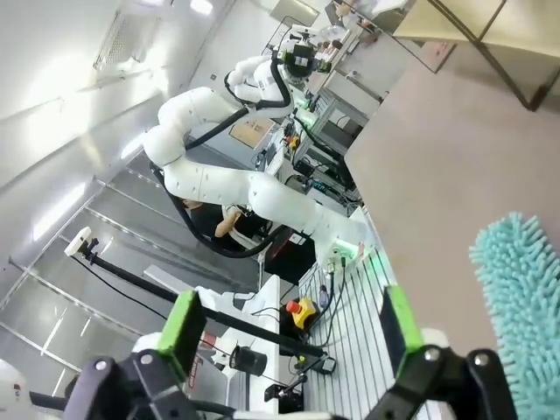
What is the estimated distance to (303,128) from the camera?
2242mm

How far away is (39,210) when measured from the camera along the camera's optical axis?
8.193 ft

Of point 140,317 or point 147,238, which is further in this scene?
point 147,238

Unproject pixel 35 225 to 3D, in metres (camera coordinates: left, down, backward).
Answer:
(2.483, 0.090, -2.515)

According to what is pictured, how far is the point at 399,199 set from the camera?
663mm

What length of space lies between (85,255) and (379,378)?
678mm

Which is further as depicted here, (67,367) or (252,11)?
(252,11)

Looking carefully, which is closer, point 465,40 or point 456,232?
point 465,40

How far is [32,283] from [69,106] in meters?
1.743

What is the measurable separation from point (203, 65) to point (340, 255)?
5.213 meters

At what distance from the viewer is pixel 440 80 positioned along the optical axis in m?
0.693

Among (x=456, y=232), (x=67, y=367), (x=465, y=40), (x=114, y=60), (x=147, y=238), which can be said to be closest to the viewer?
(x=465, y=40)

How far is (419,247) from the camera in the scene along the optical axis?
0.538m

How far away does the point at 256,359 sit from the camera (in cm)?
93.8

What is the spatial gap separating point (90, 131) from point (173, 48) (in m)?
1.726

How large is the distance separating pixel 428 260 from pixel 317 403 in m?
0.536

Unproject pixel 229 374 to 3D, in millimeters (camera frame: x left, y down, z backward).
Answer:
(194, 612, -1101)

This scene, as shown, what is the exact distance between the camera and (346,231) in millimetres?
955

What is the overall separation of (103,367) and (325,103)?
236.6cm

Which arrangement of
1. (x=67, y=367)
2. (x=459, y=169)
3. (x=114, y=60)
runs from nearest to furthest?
(x=459, y=169) → (x=67, y=367) → (x=114, y=60)

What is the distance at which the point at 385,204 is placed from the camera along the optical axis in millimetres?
708

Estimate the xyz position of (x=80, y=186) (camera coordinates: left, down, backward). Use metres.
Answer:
(2.380, -0.354, -3.237)

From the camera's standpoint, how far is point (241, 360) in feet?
3.051
